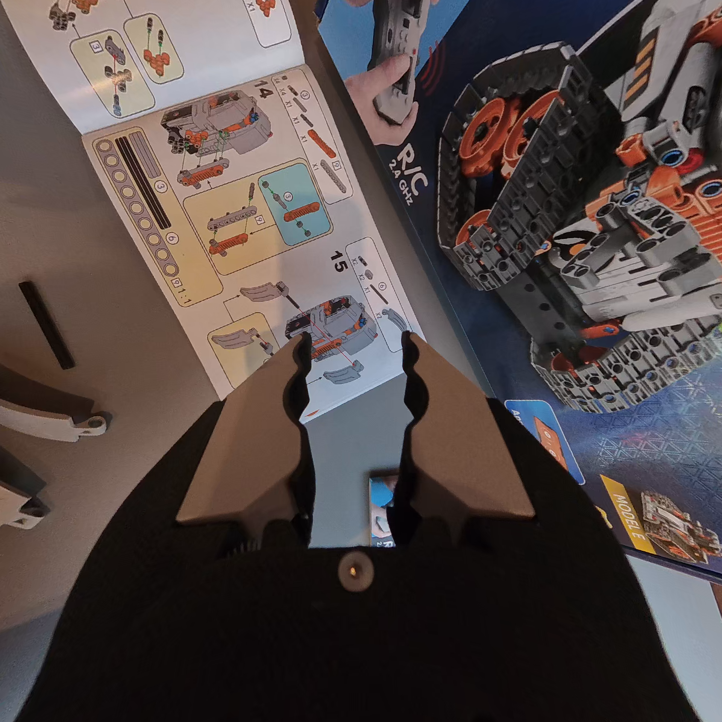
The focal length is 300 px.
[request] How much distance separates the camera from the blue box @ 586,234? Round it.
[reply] I'd say 11 cm.
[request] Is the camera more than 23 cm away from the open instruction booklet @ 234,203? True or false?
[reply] False.
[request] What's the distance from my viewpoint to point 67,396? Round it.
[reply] Somewhere near 16 cm.
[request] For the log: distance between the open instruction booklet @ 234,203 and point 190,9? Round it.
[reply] approx 9 cm
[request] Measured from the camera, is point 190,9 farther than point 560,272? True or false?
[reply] True.
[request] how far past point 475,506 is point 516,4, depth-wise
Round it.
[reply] Just about 3 cm.
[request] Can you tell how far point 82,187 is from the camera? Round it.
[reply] The camera is 16 cm from point 82,187.
